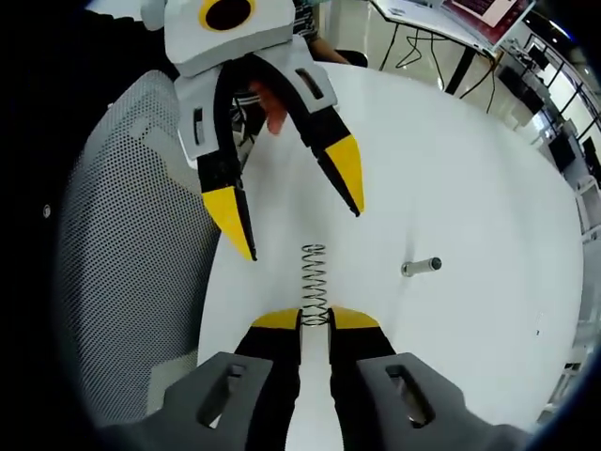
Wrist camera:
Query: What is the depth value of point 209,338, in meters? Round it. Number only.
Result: 0.18
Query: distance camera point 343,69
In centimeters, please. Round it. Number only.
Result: 30
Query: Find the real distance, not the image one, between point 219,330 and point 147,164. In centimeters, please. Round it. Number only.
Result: 19
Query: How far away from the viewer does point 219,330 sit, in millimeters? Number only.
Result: 181
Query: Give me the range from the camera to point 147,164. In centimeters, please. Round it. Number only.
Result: 14
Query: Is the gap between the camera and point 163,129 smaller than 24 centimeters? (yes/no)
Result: Yes
